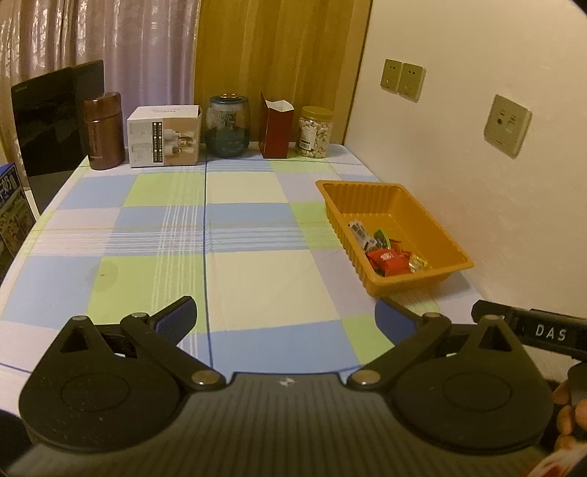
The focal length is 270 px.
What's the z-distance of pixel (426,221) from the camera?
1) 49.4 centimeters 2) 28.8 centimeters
1
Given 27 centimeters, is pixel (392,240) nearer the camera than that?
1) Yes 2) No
2
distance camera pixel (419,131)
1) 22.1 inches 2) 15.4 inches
1
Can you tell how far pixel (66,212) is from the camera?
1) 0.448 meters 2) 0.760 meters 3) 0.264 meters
1
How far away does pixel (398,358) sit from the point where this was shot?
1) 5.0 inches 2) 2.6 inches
2
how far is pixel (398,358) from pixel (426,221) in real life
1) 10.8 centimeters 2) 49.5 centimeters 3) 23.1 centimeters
2
